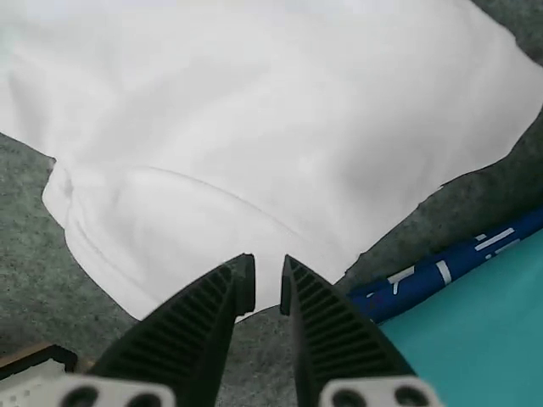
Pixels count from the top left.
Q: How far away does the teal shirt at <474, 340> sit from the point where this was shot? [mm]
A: Estimated at 185 mm.
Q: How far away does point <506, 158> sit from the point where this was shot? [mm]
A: Estimated at 184 mm.
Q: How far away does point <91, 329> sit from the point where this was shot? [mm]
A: Estimated at 228 mm.
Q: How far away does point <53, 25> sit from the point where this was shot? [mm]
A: Estimated at 161 mm.
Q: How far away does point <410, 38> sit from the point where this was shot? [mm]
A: Estimated at 163 mm.
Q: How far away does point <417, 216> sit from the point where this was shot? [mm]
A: Estimated at 197 mm.
